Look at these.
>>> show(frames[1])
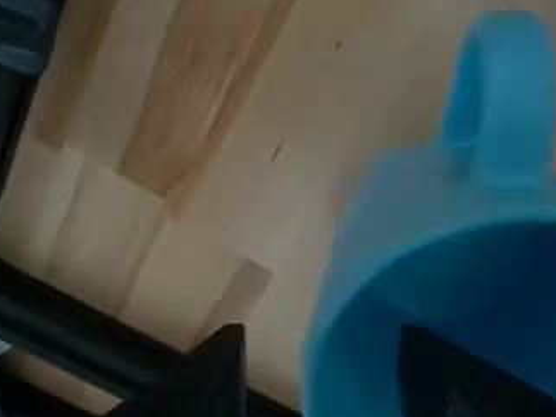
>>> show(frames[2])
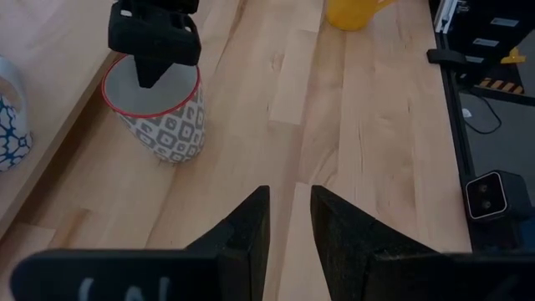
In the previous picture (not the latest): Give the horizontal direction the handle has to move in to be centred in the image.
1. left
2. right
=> 1. left
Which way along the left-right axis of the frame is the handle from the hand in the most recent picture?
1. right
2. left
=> 2. left
